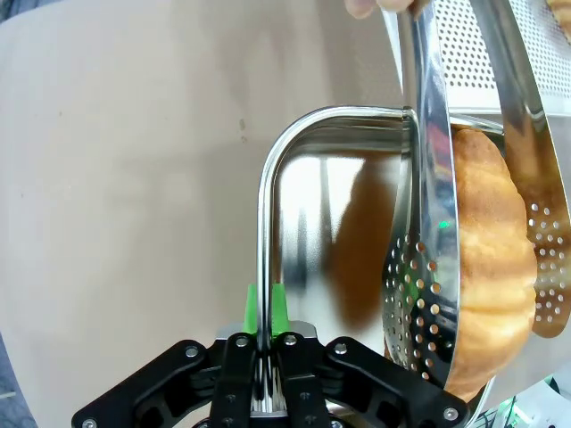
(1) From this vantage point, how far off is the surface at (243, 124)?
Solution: Its depth is about 292 mm.
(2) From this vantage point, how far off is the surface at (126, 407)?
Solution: Its depth is about 74 mm.
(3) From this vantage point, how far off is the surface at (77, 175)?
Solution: Its depth is about 273 mm.
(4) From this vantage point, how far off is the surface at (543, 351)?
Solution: Its depth is about 391 mm.
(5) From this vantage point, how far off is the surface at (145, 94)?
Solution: Its depth is about 276 mm.
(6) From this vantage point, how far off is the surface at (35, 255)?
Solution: Its depth is about 273 mm.
